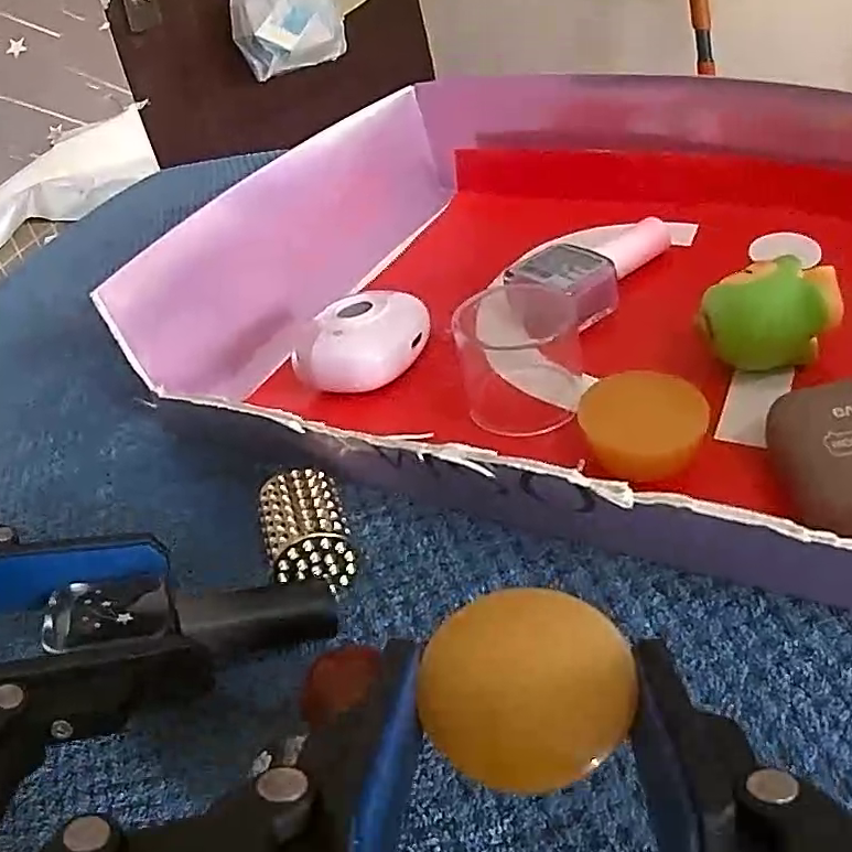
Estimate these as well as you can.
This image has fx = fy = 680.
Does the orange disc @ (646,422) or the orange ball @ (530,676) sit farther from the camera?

the orange disc

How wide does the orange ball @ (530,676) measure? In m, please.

0.036 m

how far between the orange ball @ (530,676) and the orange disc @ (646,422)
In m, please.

0.096 m

